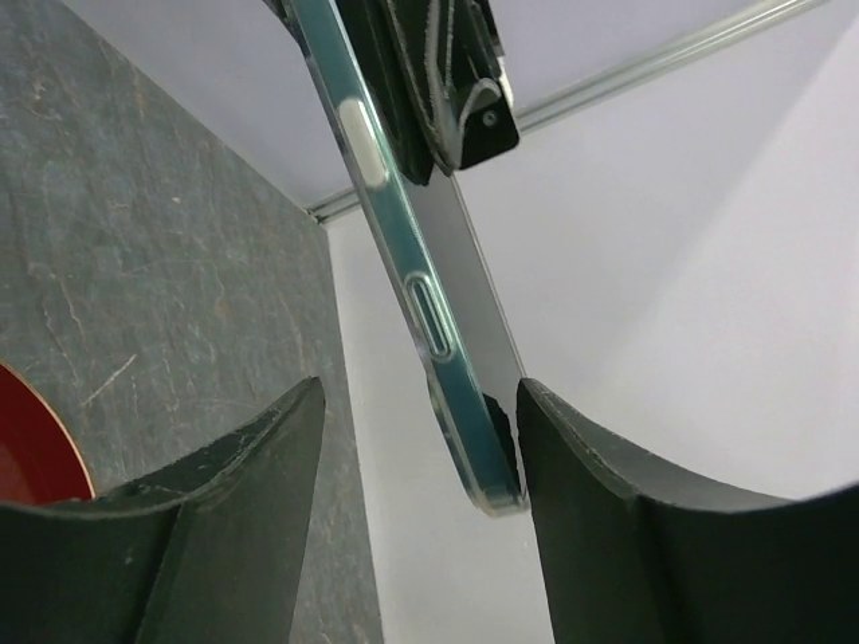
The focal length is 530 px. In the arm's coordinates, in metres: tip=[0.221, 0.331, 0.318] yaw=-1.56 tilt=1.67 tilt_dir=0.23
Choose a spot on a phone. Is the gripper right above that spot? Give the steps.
Phone: pixel (419, 220)
Going straight down, the gripper lands at: (420, 396)
Offset right in the image ~ -0.047 m
Offset up in the image ~ 0.003 m
Image right, in the arm's axes = (cos(yaw), sin(yaw)) = (cos(-1.56), sin(-1.56)) = (0.011, -1.000)
Image up, in the arm's axes = (-sin(yaw), cos(yaw)) = (1.000, 0.011)
Move = offset right * image right + offset up * image up = -0.047 * (0.011, -1.000) + 0.003 * (1.000, 0.011) = (0.002, 0.047) m
Target = tip + move = (0.221, 0.331) + (0.002, 0.047) = (0.223, 0.378) m
Length of the move = sqrt(0.002**2 + 0.047**2) = 0.047 m
Lined up (within 0.02 m)? 0.047 >= 0.02, so no
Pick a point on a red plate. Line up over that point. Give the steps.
Red plate: pixel (43, 470)
Going straight down, the gripper lands at: (420, 396)
Offset right in the image ~ 0.050 m, ignoring height (the point only appears left of the landing spot because of the viewpoint)
Offset up in the image ~ 0.106 m, ignoring height (the point only appears below the landing spot because of the viewpoint)
Image right, in the arm's axes = (cos(yaw), sin(yaw)) = (cos(-1.56), sin(-1.56)) = (0.011, -1.000)
Image up, in the arm's axes = (-sin(yaw), cos(yaw)) = (1.000, 0.011)
Move = offset right * image right + offset up * image up = 0.050 * (0.011, -1.000) + 0.106 * (1.000, 0.011) = (0.107, -0.049) m
Target = tip + move = (0.221, 0.331) + (0.107, -0.049) = (0.328, 0.282) m
Length of the move = sqrt(0.107**2 + (-0.049)**2) = 0.118 m
Lined up already (within 0.02 m)? 0.118 >= 0.02, so no
